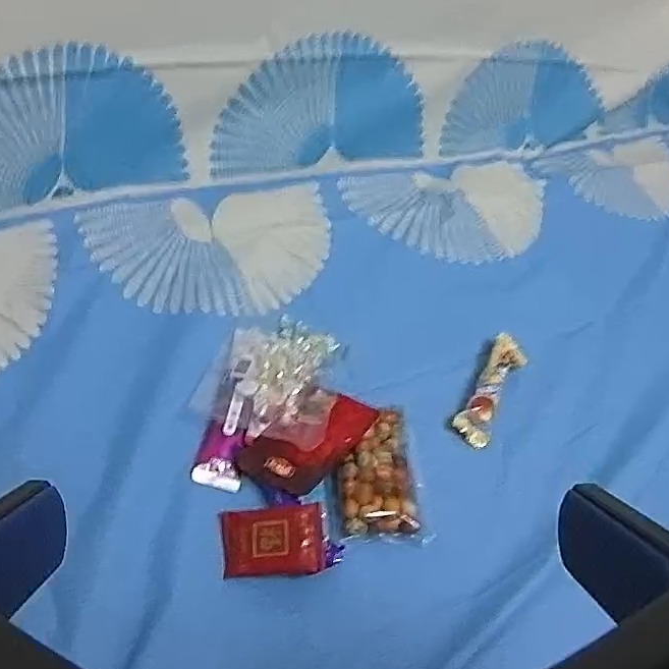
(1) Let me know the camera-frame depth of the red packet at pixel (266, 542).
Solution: It's roughly 56.7 cm from the lens.
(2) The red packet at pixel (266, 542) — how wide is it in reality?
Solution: I'd put it at 5.3 cm.
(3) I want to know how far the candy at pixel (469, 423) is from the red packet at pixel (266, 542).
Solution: ~23.2 cm
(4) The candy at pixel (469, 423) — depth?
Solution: Roughly 69.1 cm from the viewpoint.
